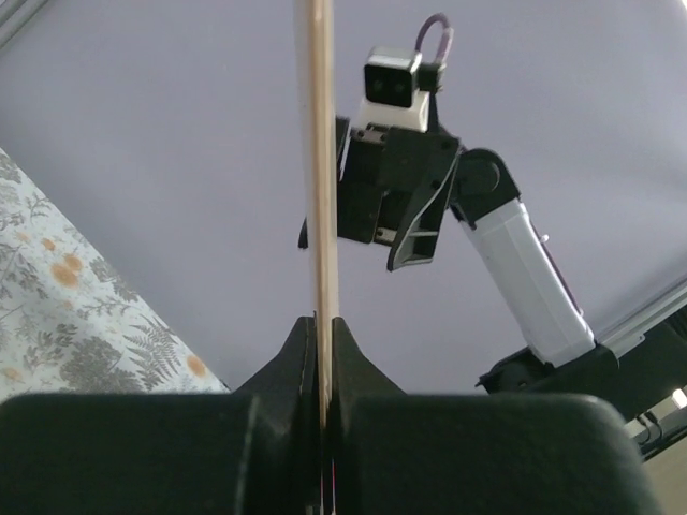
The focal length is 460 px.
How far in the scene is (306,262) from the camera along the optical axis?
0.803 metres

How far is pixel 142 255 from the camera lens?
2.564 ft

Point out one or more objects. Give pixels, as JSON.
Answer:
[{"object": "board", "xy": [317, 161]}]

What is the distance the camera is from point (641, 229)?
785mm

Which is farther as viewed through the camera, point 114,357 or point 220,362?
point 220,362

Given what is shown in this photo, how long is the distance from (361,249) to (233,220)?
223mm

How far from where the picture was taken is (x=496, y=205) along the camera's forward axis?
1.537 feet

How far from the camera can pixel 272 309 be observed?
819 millimetres

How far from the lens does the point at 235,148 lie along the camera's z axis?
754 millimetres

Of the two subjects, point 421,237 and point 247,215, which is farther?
point 247,215

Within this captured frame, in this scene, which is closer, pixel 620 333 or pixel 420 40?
pixel 420 40

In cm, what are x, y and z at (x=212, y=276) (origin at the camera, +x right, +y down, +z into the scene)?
(-23.0, 3.3, 79.8)

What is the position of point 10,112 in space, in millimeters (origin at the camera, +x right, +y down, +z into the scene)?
(-534, -233, 719)

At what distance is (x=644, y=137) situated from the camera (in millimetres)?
752

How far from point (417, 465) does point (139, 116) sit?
32.05 inches

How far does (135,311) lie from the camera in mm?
687

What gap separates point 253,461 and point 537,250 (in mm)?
482

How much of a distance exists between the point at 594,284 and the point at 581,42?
395mm
